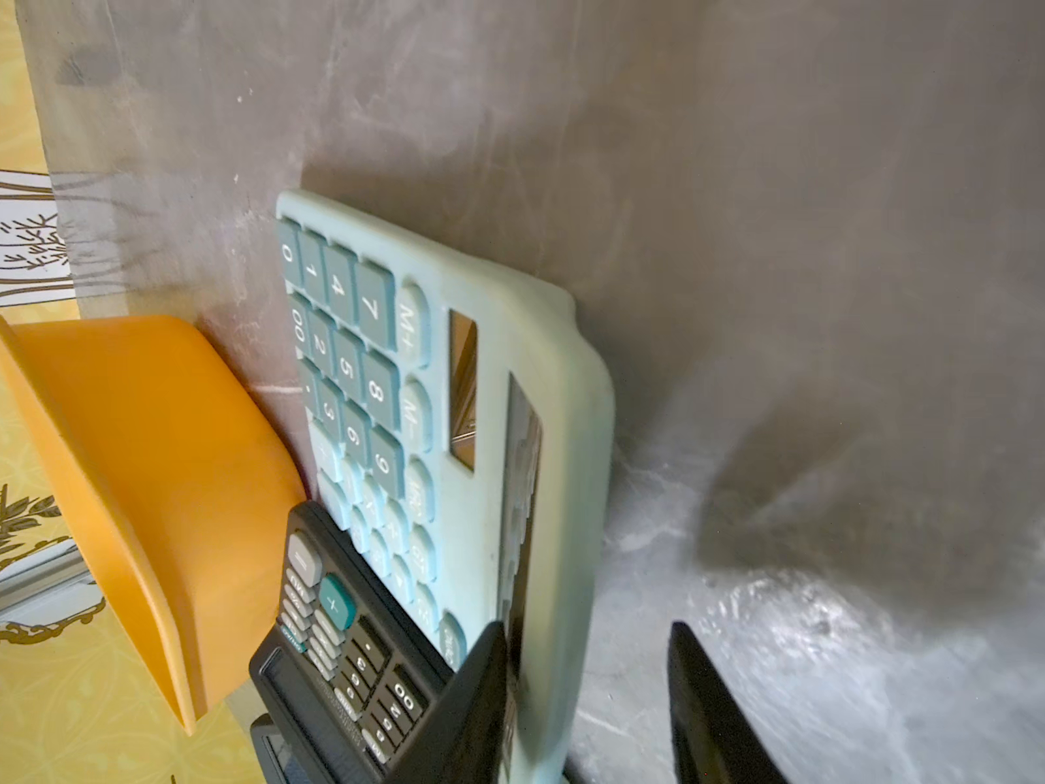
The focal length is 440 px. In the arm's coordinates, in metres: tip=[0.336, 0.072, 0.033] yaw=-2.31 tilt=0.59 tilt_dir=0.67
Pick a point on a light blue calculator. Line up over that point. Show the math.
Light blue calculator: at (460, 398)
Where the gripper would land: (581, 645)
Error right in the picture ~ -0.037 m
Error up in the picture ~ 0.043 m
Picture right, in the arm's axes = (cos(yaw), sin(yaw)) = (cos(-2.31), sin(-2.31)) = (-0.674, -0.739)
Picture up, in the arm's axes = (-sin(yaw), cos(yaw)) = (0.739, -0.674)
Move = error right * picture right + error up * picture up = -0.037 * (-0.674, -0.739) + 0.043 * (0.739, -0.674) = (0.057, -0.002) m
New position = tip + move = (0.336, 0.072) + (0.057, -0.002) = (0.393, 0.070) m
Distance to move = sqrt(0.057**2 + (-0.002)**2) = 0.057 m
Lined up before moving (within 0.02 m)? 0.057 >= 0.02, so no
